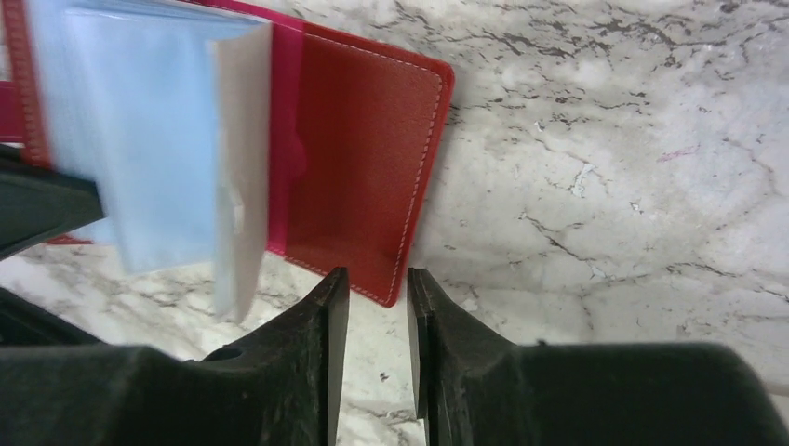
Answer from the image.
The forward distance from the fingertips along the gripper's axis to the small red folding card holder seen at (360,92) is 0.047 meters.
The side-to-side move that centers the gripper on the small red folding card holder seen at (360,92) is 0.006 meters to the left.
